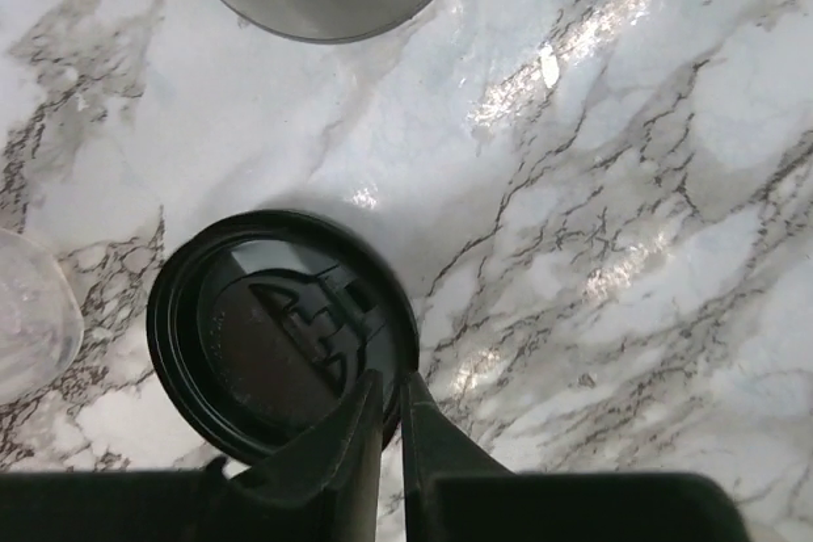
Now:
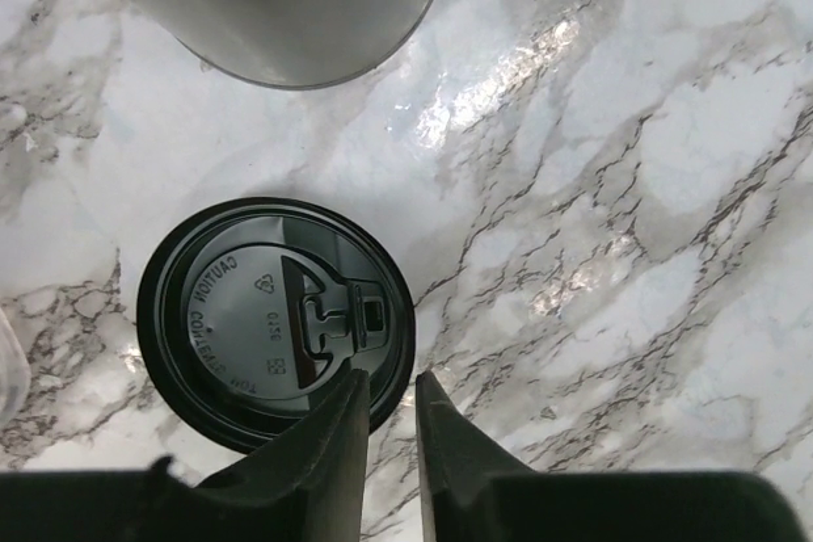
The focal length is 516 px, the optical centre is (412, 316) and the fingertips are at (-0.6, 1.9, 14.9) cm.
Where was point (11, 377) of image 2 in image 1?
[66, 328]
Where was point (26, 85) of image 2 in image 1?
[78, 47]
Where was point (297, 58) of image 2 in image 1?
[332, 10]
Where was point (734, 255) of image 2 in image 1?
[799, 215]
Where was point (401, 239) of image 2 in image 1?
[435, 197]
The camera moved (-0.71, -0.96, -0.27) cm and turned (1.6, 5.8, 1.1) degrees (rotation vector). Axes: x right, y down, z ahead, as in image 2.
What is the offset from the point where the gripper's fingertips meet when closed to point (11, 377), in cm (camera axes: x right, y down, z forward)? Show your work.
Match in image 1: (66, 328)
Lens distortion: small
With the camera's turn undone = (66, 328) rotated by (-1.6, -5.8, -1.1) degrees = (-16, 352)
Shift in x = -16 - 11 = -27 px
Pixels from centre = -16 - 412 = -428 px
Depth = (focal length × move right - pixels from centre × move ahead) / shift = (516 × (-0.71) - (-428) × (-0.27)) / (-27) = (-366.36 - 115.56) / (-27) = -481.92 / (-27) = 17.8 cm
Right of the camera ≈ -14.1 cm
Down from the camera ≈ 2.2 cm
From the fingertips = (right, down, depth) - fingertips = (-14.1, 2.2, 17.8) - (-0.6, 1.9, 14.9) = (-13.5, 0.3, 2.9) cm
Between the fingers? no
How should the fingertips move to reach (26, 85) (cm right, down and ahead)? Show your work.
Match in image 1: (78, 47)
Lens distortion: small
With the camera's turn undone = (78, 47) rotated by (-1.6, -5.8, -1.1) degrees = (-1, 53)
Shift in y = 53 - 85 = -32 px
Pixels from centre = 53 - 316 = -263 px
Depth = (focal length × move down - pixels from centre × move ahead) / shift = (516 × (-0.96) - (-263) × (-0.27)) / (-32) = (-495.36 - 71.01) / (-32) = -566.37 / (-32) = 17.7 cm
Right of the camera ≈ -13.4 cm
Down from the camera ≈ -8.0 cm
From the fingertips = (right, down, depth) - fingertips = (-13.4, -8.0, 17.7) - (-0.6, 1.9, 14.9) = (-12.8, -9.9, 2.8) cm
Between the fingers? no
